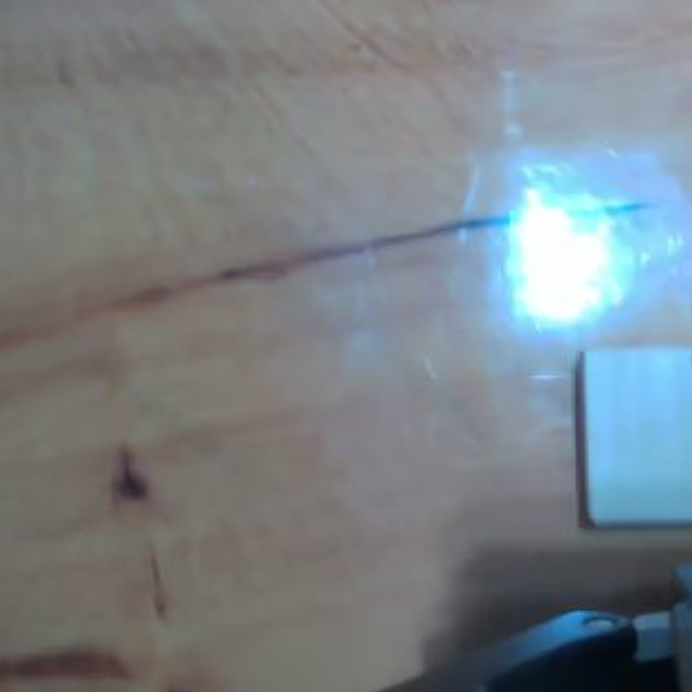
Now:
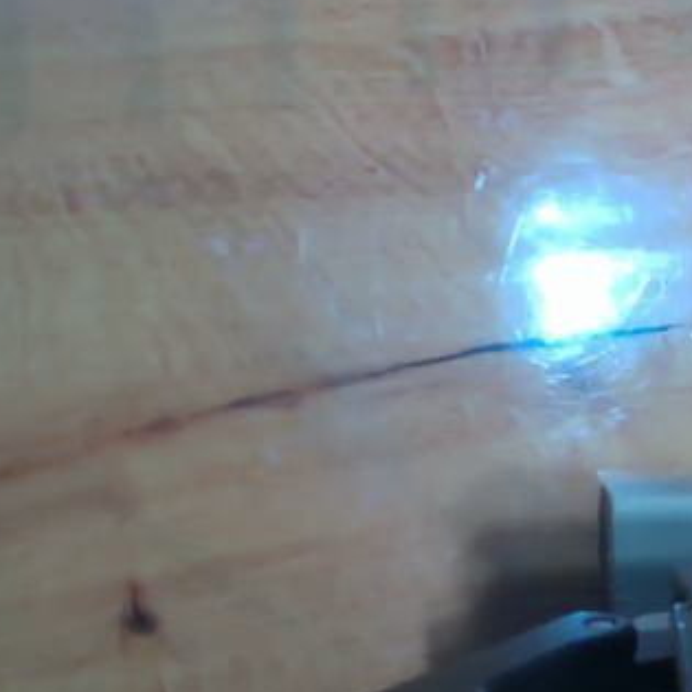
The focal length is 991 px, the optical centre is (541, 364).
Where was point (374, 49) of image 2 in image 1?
out of view
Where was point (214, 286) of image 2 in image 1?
[202, 161]
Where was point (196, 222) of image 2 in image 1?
[185, 99]
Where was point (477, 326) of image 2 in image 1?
[457, 203]
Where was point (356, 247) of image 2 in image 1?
[341, 124]
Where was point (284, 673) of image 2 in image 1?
[270, 532]
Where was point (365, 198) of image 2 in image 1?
[350, 78]
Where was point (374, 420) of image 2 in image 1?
[358, 292]
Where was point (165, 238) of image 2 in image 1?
[155, 114]
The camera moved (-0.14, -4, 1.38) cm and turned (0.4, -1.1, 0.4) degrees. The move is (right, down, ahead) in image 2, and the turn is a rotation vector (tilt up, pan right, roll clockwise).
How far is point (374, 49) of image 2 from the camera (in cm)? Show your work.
Match in image 1: out of view, so can't triangulate
Estimated depth ~ 33.0 cm
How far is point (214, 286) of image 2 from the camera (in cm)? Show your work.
Match in image 1: (202, 161)
Lens distortion: small
Corrected for the turn = (202, 161) rotated by (-0.4, 1.1, -0.4) degrees = (222, 172)
Disparity in y = 172 - 286 = -114 px
Pixels from centre = 172 - 364 = -192 px
Depth = (focal length * move down - pixels from centre * move ahead) / disparity = (991 * (-4) - (-192) * 1.38) / (-114) = (-3964 - (-264.96)) / (-114) = -3699.04 / (-114) = 32.4 cm
